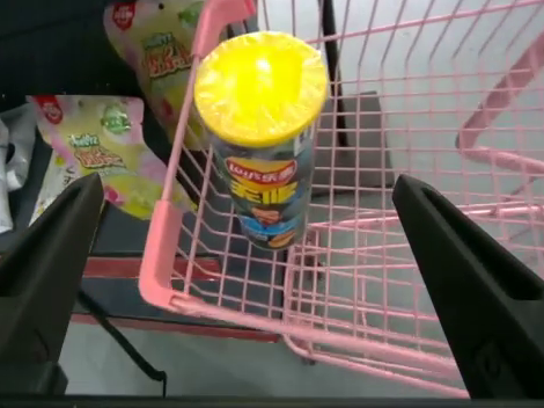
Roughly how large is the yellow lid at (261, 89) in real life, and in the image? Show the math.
True size ≈ 6.7 cm
Opposite edges: (195, 89), (326, 89)
Apparent size = 326 − 195 = 131 px
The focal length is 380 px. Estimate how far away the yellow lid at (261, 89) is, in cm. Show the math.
Depth = focal length × true size / apparent size = 380 × 6.7 / 131 = 19.4 cm
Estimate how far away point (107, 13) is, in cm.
47.7
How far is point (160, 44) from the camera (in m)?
0.46
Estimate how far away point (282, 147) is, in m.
0.20
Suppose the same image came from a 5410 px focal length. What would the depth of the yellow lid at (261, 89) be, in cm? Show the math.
Depth = focal length × true size / apparent size = 5410 × 6.7 / 131 = 276.7 cm
